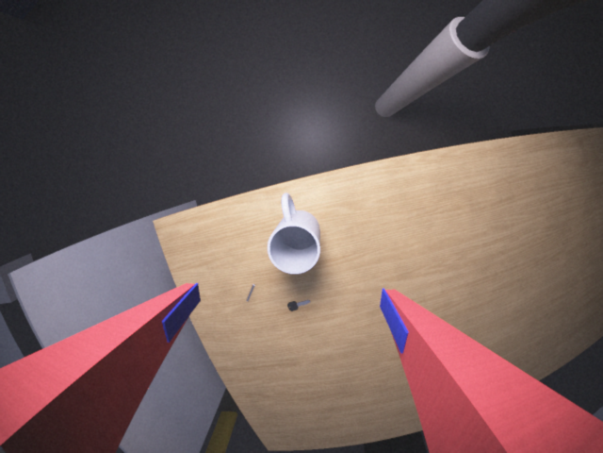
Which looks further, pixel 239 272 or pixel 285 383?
pixel 285 383

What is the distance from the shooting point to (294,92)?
1035 millimetres

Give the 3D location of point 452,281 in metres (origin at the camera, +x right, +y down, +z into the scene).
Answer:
(0.298, 0.109, 0.452)

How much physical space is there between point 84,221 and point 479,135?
7.439 ft

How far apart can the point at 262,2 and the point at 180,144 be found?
2.649 feet

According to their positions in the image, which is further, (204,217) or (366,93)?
(366,93)

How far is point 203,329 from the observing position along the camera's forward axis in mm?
519

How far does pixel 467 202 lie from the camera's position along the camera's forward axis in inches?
16.34

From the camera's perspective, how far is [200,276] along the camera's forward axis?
19.18 inches

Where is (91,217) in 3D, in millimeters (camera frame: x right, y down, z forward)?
(-1282, -55, 1253)

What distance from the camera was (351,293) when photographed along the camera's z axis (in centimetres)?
47.1

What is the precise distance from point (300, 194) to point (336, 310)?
0.229m

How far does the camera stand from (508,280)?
0.443 meters

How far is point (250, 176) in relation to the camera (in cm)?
113.5

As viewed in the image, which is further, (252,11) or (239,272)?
(252,11)

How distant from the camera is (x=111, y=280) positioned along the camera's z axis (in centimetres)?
57.9

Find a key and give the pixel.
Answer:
(296, 305)

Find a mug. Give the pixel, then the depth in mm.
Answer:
(295, 240), 451 mm

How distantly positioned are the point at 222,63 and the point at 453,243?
1.170 metres
